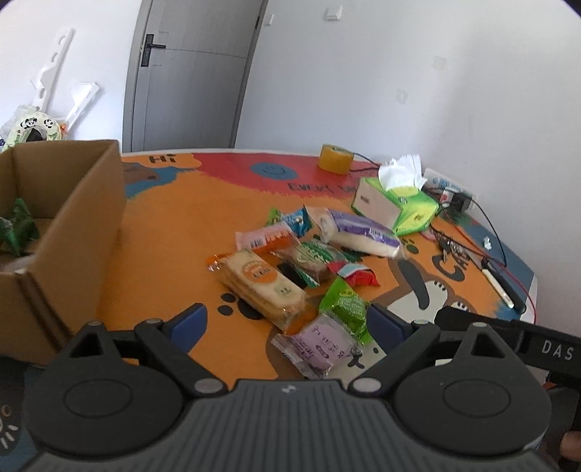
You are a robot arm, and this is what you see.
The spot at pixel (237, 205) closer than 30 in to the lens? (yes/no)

yes

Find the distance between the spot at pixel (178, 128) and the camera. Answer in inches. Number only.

67.8

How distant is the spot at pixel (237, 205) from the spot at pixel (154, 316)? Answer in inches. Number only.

8.6

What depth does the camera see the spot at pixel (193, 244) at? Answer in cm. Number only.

28.7

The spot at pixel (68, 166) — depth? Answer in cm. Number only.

21.3

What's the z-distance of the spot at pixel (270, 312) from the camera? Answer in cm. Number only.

21.6

